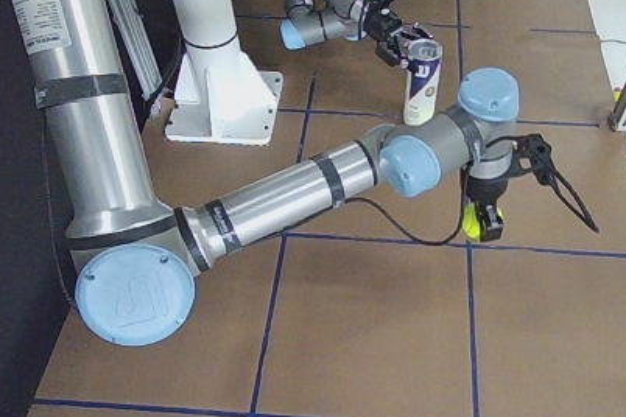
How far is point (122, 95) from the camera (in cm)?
59.3
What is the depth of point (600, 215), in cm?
128.9
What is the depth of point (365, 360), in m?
1.08
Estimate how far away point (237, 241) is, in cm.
78.4
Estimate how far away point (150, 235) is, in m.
0.60
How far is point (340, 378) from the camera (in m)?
1.06
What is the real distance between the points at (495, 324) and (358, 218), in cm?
37.9
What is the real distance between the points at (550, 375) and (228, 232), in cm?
65.7
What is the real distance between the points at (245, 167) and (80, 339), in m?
0.53
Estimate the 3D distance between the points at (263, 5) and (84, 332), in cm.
114.8
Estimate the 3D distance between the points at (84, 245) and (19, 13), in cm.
23.2
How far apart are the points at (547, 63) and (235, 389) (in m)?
1.22
